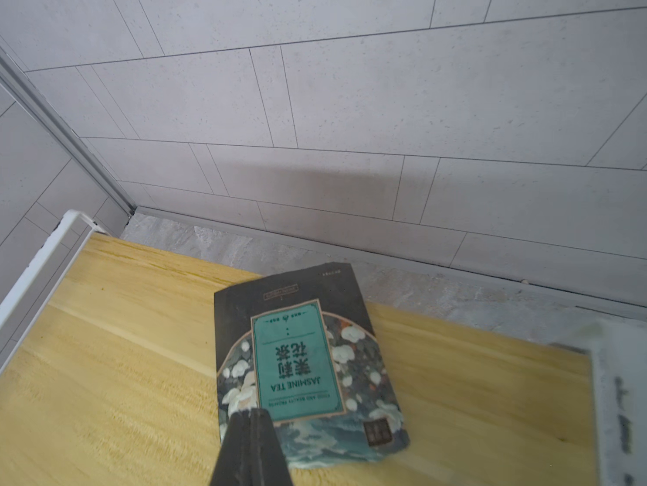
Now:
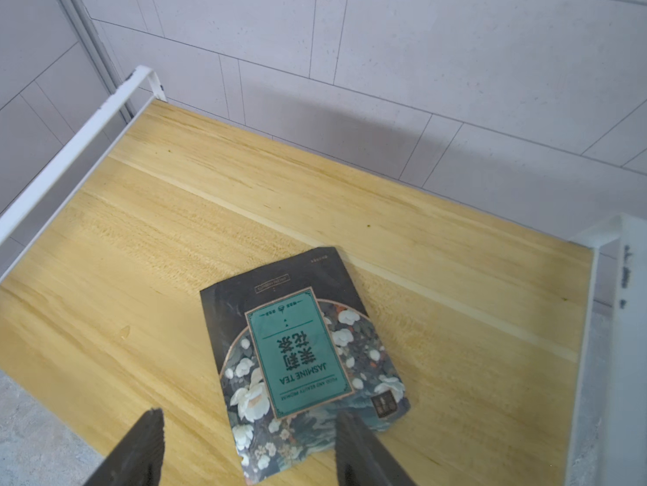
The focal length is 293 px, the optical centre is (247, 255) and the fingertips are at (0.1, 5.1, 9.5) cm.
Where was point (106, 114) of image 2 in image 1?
[34, 270]
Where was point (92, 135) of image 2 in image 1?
[18, 298]
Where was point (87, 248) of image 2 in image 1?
[18, 417]
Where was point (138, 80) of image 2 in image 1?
[65, 227]
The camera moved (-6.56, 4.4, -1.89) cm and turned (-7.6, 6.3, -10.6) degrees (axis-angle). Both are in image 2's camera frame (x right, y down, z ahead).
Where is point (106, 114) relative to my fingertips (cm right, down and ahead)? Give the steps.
In image 1: (34, 270)
Lens distortion: small
Without the rotation = (34, 270) rotated by (7.6, -6.3, 10.6) degrees = (-18, 184)
Shift in x = -18 − 106 = -124 px
Pixels from centre = -18 − 247 = -265 px
Depth = (focal length × move right − pixels from centre × move ahead) ÷ shift = (293 × (-6.56) − (-265) × (-1.89)) ÷ (-124) = (-1922.08 − 500.85) ÷ (-124) = -2422.93 ÷ (-124) = 19.5 cm
Right of the camera ≈ -9.4 cm
Down from the camera ≈ -8.8 cm
Offset = (right, down, depth) − fingertips = (-9.4, -8.8, 19.5) − (0.1, 5.1, 9.5) = (-9.5, -13.9, 10.0) cm
Would the fingertips close on that exact spot? no
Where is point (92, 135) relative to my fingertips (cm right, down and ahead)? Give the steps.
In image 1: (18, 298)
Lens distortion: small
Without the rotation = (18, 298) rotated by (7.6, -6.3, 10.6) degrees = (-39, 211)
Shift in x = -39 − 92 = -131 px
Pixels from centre = -39 − 247 = -286 px
Depth = (focal length × move right − pixels from centre × move ahead) ÷ shift = (293 × (-6.56) − (-286) × (-1.89)) ÷ (-131) = (-1922.08 − 540.54) ÷ (-131) = -2462.62 ÷ (-131) = 18.8 cm
Right of the camera ≈ -10.0 cm
Down from the camera ≈ -7.1 cm
Offset = (right, down, depth) − fingertips = (-10.0, -7.1, 18.8) − (0.1, 5.1, 9.5) = (-10.1, -12.2, 9.3) cm
Would the fingertips close on that exact spot? no
